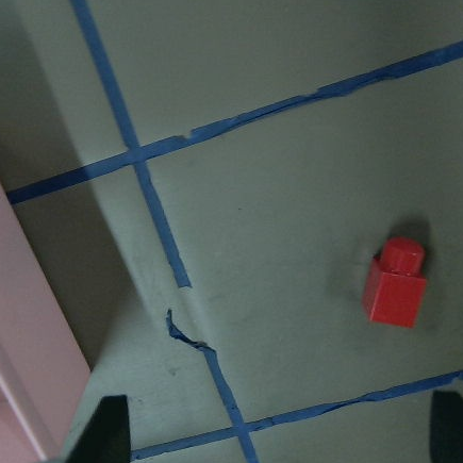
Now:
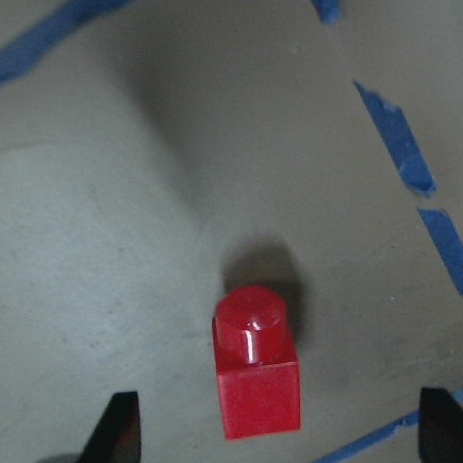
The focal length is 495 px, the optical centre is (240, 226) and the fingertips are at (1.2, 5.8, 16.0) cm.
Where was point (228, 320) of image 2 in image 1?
[392, 246]
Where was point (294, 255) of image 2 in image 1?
[430, 231]
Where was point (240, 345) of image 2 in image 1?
[395, 258]
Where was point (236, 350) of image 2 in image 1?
[392, 262]
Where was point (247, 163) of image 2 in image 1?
[423, 169]
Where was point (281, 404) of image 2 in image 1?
[409, 304]
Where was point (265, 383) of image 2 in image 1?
[404, 286]
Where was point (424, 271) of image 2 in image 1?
out of view
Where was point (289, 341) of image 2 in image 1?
[420, 270]
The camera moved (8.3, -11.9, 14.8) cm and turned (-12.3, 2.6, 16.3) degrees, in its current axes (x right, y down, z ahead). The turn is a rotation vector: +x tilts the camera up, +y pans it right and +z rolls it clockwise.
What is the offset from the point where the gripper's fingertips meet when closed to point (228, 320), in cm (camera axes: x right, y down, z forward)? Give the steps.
Same point in image 1: (392, 246)
Lens distortion: small
Corrected for the turn = (392, 246) rotated by (12.3, -2.6, -16.3) degrees = (356, 100)
Shift in y = 100 − 320 = -220 px
Pixels from centre = 100 − 226 = -126 px
Depth = (focal length × move down − pixels from centre × move ahead) ÷ shift = (495 × (-11.9) − (-126) × 14.8) ÷ (-220) = (-5890.5 − (-1864.8)) ÷ (-220) = -4025.7 ÷ (-220) = 18.3 cm
Right of the camera = (x − centre x) × depth ÷ focal length = (228 − 240) × 18.3 ÷ 495 = -0.4 cm
Down from the camera = (y − centre y) × depth ÷ focal length = (320 − 226) × 18.3 ÷ 495 = 3.5 cm
Offset = (right, down, depth) − fingertips = (-0.4, 3.5, 18.3) − (1.2, 5.8, 16.0) = (-1.6, -2.3, 2.3) cm
Between the fingers? no
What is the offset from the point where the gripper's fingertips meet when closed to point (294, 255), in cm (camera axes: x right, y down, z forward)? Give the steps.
Same point in image 1: (430, 231)
Lens distortion: small
Corrected for the turn = (430, 231) rotated by (12.3, -2.6, -16.3) degrees = (389, 74)
Shift in y = 74 − 255 = -181 px
Pixels from centre = 74 − 226 = -152 px
Depth = (focal length × move down − pixels from centre × move ahead) ÷ shift = (495 × (-11.9) − (-152) × 14.8) ÷ (-181) = (-5890.5 − (-2249.6)) ÷ (-181) = -3640.9 ÷ (-181) = 20.1 cm
Right of the camera = (x − centre x) × depth ÷ focal length = (294 − 240) × 20.1 ÷ 495 = 2.2 cm
Down from the camera = (y − centre y) × depth ÷ focal length = (255 − 226) × 20.1 ÷ 495 = 1.2 cm
Offset = (right, down, depth) − fingertips = (2.2, 1.2, 20.1) − (1.2, 5.8, 16.0) = (1.0, -4.6, 4.1) cm
Between the fingers? no
